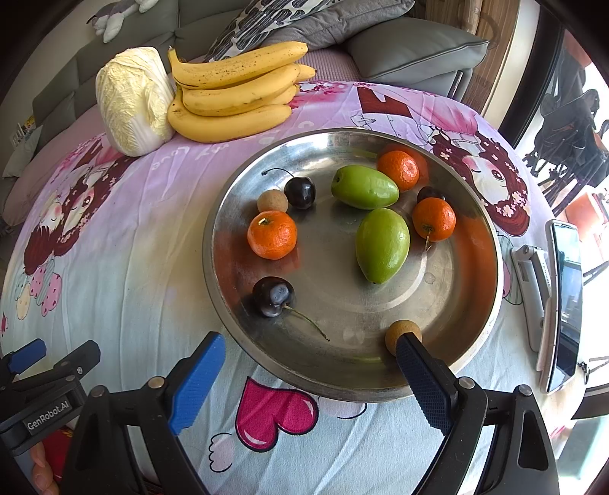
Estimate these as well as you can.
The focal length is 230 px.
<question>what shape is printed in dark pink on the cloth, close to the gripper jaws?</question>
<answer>a heart with small wings</answer>
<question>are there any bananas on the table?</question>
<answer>Yes, there's a bunch of bananas next to the cabbage.</answer>
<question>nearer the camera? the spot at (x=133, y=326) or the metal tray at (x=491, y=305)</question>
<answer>metal tray at (x=491, y=305)</answer>
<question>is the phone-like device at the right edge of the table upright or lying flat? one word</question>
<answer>upright</answer>
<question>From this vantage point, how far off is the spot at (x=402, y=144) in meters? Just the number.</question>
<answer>0.197</answer>
